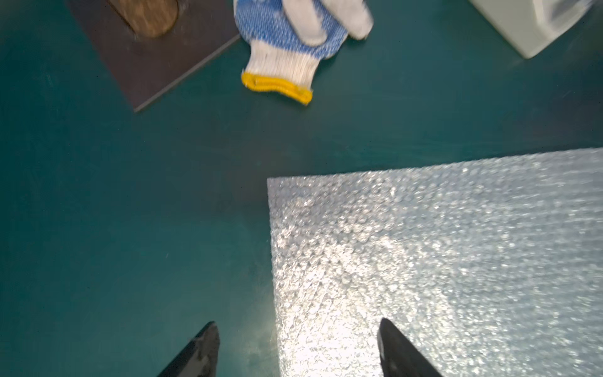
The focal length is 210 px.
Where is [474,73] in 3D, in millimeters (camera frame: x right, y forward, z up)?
(186, 223, 120)

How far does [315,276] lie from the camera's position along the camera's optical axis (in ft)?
0.694

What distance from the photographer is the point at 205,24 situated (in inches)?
8.98

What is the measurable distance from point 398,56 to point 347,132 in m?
0.095

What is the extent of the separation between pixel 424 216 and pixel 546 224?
123 millimetres

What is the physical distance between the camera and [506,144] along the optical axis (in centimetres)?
21.8

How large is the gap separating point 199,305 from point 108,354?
107mm

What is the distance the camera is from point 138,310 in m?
0.218

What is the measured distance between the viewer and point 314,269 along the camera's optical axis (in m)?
0.212

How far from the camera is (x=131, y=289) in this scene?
0.219 meters

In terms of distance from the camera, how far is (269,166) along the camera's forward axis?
0.221 meters

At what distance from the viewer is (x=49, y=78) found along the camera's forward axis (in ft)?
0.763

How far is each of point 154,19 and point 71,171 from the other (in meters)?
0.173

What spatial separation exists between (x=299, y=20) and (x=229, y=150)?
14.3 cm

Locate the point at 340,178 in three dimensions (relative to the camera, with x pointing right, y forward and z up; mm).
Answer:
(43, 216, 15)

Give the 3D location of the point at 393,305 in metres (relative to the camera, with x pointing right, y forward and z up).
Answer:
(0.093, 0.209, -0.102)

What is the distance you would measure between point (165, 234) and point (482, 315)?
0.328 meters

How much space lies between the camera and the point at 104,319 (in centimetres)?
21.9
